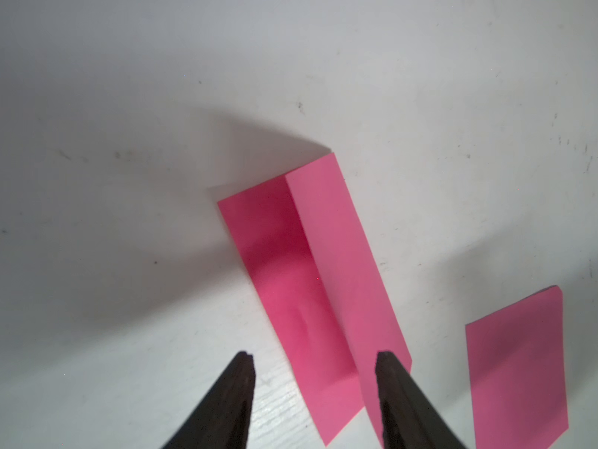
How far is the spot at <526, 54> from where the picture was taken? No need to be exact. Reply in plain English.

That's 9 inches.

Which of the spot at <316, 235> and the spot at <449, 214> is at the front, depth-wise? Reply in plain English.

The spot at <316, 235>, I think.

For this photo, is the spot at <341, 195> or the spot at <188, 242> closer to the camera? Reply in plain English.

Looks like the spot at <188, 242>.

Judging from the image, how far is the spot at <449, 214> from the spot at <316, 235>? No need to be exact. Reply in plain English.

It's about 4 inches.

Depth estimate for the spot at <94, 301>, please. No need to be exact. Reply in plain English.

Roughly 4 inches from the viewpoint.

Depth to the spot at <42, 193>, please. No need to be exact. Reply in plain English.

Its depth is about 4 inches.

How far are the spot at <526, 54> and the spot at <188, 242> from each other? No need to be exact. Reply in plain English.

They're about 13 inches apart.

